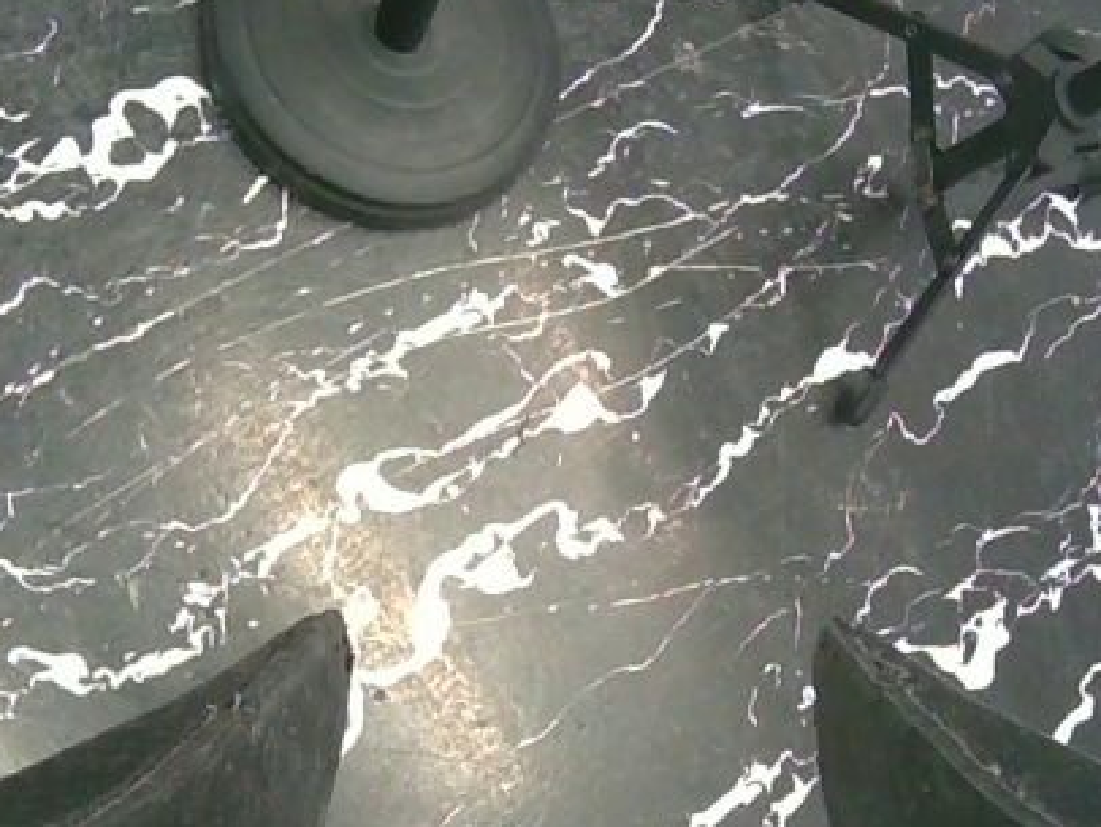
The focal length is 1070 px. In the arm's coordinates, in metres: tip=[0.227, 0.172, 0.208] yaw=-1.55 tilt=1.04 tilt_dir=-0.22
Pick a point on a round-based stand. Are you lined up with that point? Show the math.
Round-based stand: pixel (375, 44)
Spot straight below the gripper: (349, 639)
Error right in the picture ≈ -0.002 m
Error up in the picture ≈ 0.182 m
Picture right, in the arm's axes = (cos(yaw), sin(yaw)) = (cos(-1.55), sin(-1.55)) = (0.021, -1.000)
Picture up, in the arm's axes = (-sin(yaw), cos(yaw)) = (1.000, 0.021)
Move = error right × picture right + error up × picture up = -0.002 × (0.021, -1.000) + 0.182 × (1.000, 0.021) = (0.182, 0.006) m
New position = tip + move = (0.227, 0.172) + (0.182, 0.006) = (0.409, 0.178) m
Distance to move = √(0.182² + 0.006²) = 0.182 m
Lined up (within 0.02 m)? 0.182 ≥ 0.02, so no
